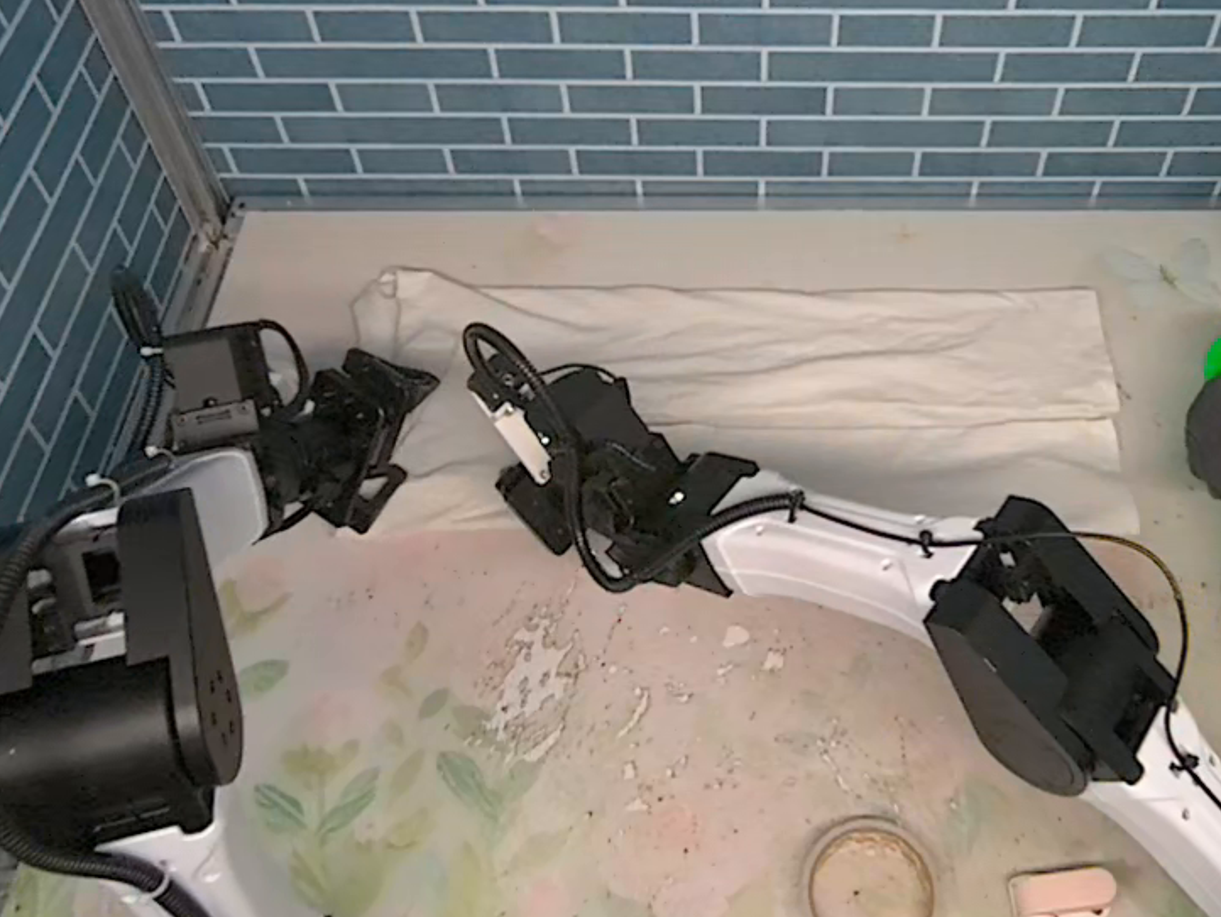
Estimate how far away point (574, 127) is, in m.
1.20
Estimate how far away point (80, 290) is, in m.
1.05
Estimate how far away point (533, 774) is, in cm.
87.9
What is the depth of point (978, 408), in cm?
107.6
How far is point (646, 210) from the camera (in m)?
1.27
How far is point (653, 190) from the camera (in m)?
1.26
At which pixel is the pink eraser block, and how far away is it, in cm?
(1039, 895), 80.9 cm
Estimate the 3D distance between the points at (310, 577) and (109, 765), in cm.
49.1
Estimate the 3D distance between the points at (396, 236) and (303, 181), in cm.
12.9
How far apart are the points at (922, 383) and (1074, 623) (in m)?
0.45
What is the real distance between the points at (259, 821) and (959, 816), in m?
0.48
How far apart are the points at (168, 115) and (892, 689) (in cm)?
83.2
